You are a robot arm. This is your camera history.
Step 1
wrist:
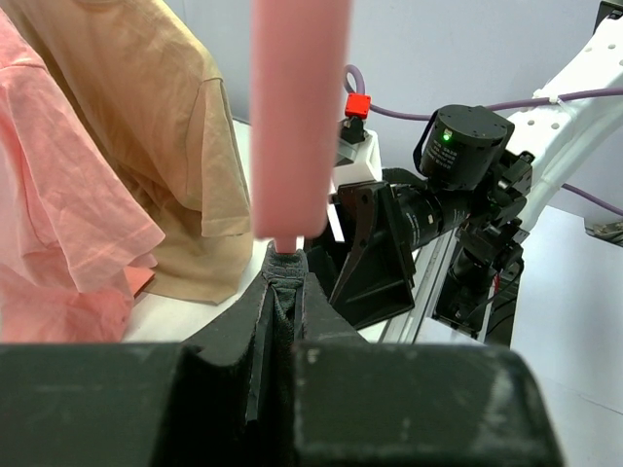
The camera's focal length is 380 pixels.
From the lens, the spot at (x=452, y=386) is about 3 cm away.
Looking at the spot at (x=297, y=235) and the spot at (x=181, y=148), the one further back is the spot at (x=181, y=148).
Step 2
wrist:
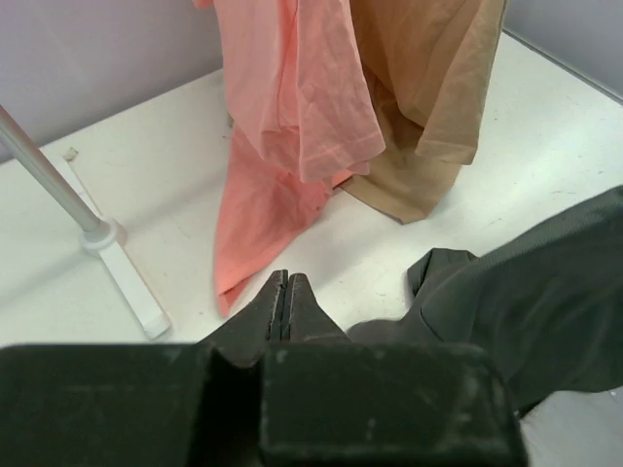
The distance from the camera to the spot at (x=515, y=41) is 74 cm.
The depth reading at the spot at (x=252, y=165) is 59 cm.
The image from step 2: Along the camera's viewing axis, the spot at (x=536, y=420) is 41 cm out.
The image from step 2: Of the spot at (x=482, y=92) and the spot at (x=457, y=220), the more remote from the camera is the spot at (x=457, y=220).
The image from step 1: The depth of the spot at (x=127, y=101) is 52 cm.
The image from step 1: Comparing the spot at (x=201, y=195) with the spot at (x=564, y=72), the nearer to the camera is the spot at (x=564, y=72).
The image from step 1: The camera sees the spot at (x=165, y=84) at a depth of 44 cm.
